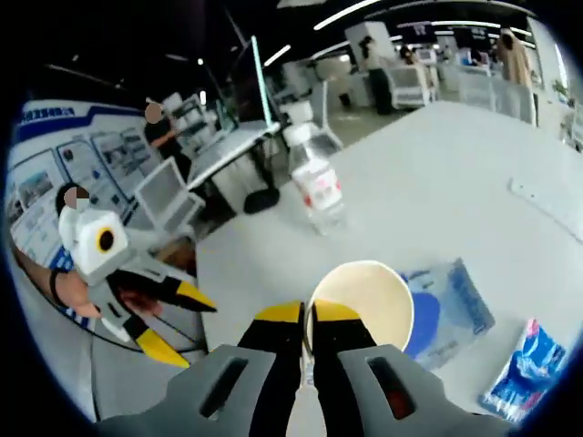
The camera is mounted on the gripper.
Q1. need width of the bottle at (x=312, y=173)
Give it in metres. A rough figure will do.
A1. around 0.05 m

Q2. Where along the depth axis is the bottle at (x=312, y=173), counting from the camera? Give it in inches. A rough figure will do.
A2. around 9 in

